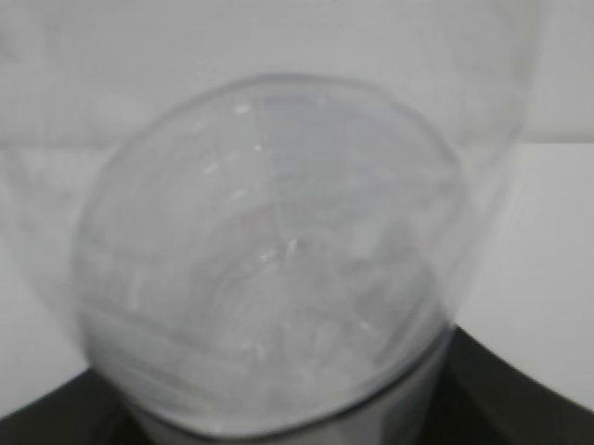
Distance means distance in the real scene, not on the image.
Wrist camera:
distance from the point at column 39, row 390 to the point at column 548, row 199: 34.3 centimetres
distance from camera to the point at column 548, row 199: 33.0 centimetres
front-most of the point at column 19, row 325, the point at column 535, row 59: the point at column 19, row 325
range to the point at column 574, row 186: 33.9 centimetres
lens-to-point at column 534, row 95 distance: 37.6 centimetres
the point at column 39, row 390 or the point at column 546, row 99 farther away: the point at column 546, row 99
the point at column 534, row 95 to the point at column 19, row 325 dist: 40.9 centimetres
